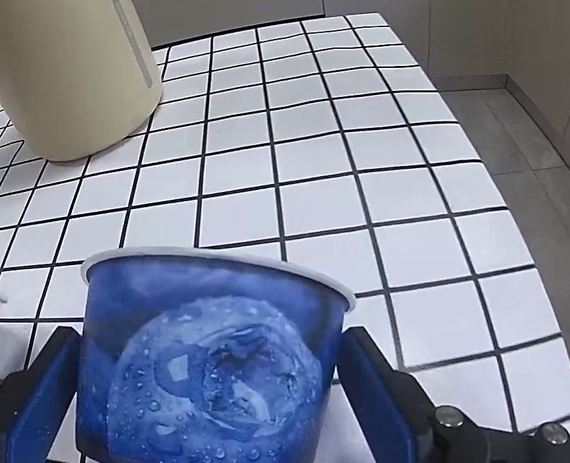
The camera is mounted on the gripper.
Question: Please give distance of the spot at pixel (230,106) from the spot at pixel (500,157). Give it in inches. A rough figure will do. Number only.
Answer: 57

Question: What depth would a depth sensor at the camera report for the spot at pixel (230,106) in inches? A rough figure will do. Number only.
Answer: 11

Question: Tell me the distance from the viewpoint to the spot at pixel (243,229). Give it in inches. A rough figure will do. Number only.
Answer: 8

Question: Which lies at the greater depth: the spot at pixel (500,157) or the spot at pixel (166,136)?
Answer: spot at pixel (500,157)

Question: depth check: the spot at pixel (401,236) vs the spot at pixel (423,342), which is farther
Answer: spot at pixel (401,236)

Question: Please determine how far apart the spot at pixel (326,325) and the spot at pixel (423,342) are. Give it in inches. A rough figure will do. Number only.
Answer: 3

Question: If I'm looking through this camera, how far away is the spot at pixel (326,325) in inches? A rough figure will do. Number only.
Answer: 4

